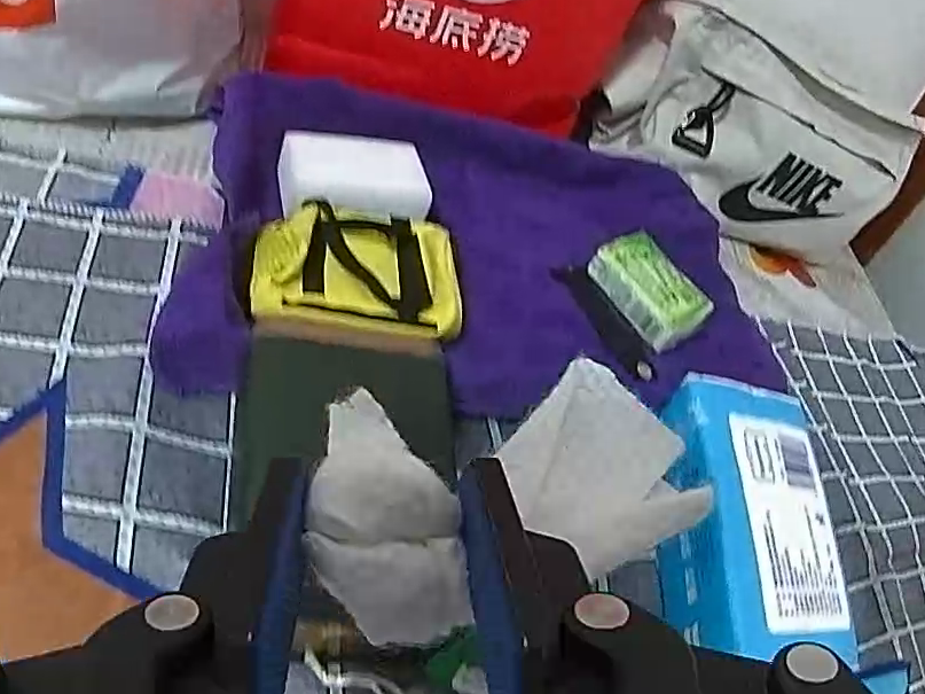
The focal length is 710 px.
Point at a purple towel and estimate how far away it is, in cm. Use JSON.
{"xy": [509, 216], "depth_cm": 45.6}
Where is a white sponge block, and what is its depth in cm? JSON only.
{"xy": [354, 176], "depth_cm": 37.9}
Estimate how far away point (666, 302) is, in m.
0.411
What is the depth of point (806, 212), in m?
0.521
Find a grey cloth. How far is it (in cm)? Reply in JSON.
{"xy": [383, 525], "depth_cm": 11.3}
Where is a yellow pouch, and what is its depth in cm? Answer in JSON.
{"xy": [354, 273], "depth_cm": 34.8}
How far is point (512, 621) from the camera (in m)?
0.075
